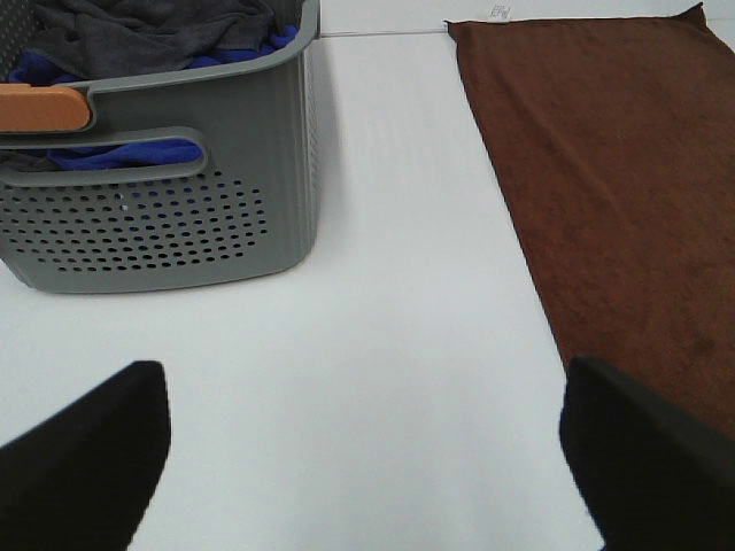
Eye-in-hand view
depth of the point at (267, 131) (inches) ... 13
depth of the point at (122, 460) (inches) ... 4
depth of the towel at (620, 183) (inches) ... 21
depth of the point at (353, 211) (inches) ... 20
